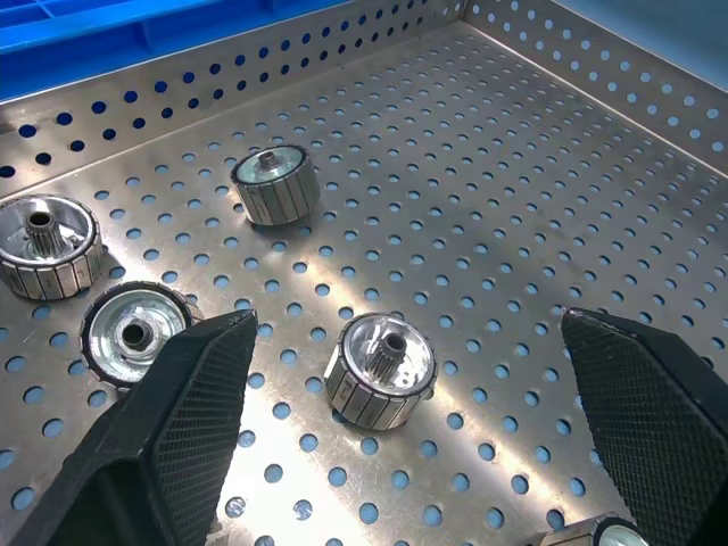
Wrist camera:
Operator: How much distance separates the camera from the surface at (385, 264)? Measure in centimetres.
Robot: Looks like 22.9 centimetres.
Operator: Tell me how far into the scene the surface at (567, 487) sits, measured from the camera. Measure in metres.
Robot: The camera is 0.177 metres from the surface at (567, 487).
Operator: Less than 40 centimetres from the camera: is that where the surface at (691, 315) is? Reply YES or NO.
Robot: YES
